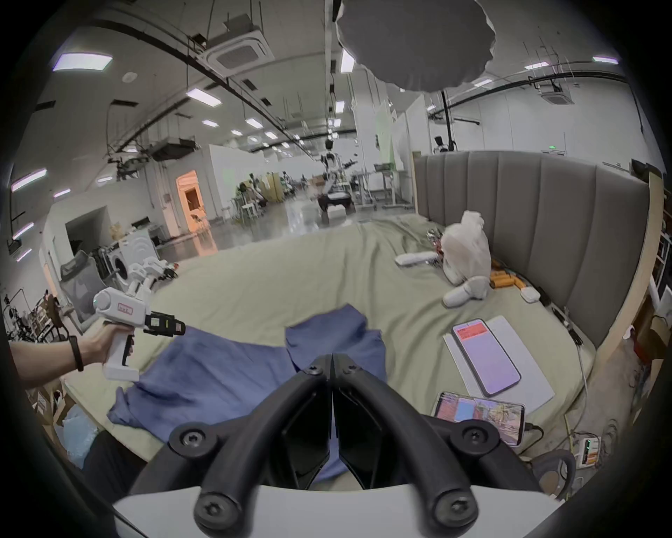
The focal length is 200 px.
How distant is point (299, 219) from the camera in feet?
13.50

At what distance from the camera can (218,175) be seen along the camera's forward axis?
5.99 meters

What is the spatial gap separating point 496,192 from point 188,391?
3.136ft

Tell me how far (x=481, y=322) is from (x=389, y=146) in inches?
156.00

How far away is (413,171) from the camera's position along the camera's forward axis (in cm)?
101.2

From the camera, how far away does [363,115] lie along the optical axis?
15.820ft

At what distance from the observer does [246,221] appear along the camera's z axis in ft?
17.61

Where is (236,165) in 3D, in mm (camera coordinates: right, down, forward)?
(-4050, -4245, 6737)

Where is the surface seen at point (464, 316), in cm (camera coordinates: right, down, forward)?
(28.1, 10.1, 37.0)

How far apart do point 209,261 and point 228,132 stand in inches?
319.26

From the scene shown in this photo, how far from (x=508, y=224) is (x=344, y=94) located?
7.85 metres

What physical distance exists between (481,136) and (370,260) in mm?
11276

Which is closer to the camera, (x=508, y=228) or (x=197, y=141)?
(x=508, y=228)

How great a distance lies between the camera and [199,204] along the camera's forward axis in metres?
6.36

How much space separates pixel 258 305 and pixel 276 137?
27.232ft

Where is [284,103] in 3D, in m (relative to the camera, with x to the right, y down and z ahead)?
(-2.116, -6.787, 6.132)

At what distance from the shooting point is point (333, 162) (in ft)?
12.28

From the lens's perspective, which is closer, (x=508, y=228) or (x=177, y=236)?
(x=508, y=228)

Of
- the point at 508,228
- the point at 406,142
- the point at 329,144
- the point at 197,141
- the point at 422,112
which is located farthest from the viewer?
the point at 197,141

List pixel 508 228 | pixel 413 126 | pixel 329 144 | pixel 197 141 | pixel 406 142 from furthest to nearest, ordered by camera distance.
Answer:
pixel 197 141, pixel 329 144, pixel 406 142, pixel 413 126, pixel 508 228

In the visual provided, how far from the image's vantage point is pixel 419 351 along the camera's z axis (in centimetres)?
32.2

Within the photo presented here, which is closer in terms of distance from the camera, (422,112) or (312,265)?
(312,265)

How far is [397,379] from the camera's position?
11.13 inches
